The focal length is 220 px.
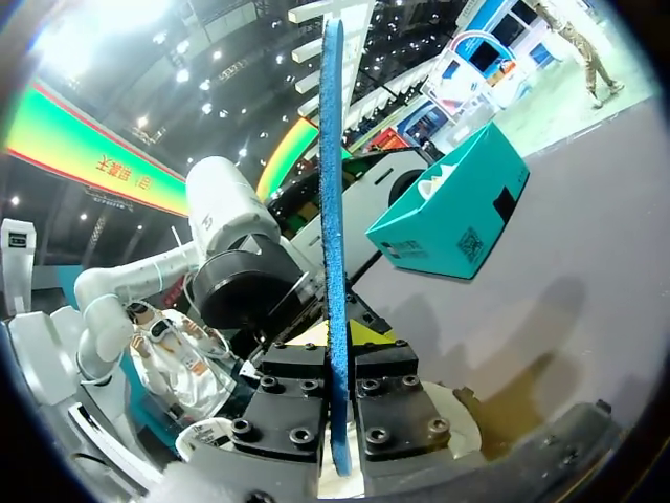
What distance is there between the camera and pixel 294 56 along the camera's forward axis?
14.824 ft

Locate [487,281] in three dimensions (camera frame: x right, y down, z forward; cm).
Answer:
(20.9, 5.7, 26.2)

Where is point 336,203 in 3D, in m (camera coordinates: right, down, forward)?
(-0.001, -0.013, 0.078)

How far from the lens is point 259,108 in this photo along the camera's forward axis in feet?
17.88

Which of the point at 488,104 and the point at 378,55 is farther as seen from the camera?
the point at 378,55

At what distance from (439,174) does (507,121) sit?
5121 millimetres

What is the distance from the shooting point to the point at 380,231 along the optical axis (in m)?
0.50

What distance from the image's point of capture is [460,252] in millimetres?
298

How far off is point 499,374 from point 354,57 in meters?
8.29

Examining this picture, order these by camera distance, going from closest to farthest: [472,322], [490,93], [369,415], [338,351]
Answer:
[369,415] < [338,351] < [472,322] < [490,93]

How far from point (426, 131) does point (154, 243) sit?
9.87 meters

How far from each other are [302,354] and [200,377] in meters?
1.25

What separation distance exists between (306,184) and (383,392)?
9.181ft

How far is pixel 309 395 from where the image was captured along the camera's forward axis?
0.06 metres

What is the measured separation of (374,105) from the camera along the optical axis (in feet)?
23.43

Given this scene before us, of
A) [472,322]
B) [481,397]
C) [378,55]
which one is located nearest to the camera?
[481,397]

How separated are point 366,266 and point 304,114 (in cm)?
621.3

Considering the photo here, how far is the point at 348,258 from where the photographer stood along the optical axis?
2644mm

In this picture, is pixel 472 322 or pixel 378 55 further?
pixel 378 55

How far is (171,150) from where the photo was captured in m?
4.34

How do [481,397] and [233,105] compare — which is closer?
[481,397]

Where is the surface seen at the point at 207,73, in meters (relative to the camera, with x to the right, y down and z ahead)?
(-3.203, -4.051, 3.490)

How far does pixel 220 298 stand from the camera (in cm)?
13.4
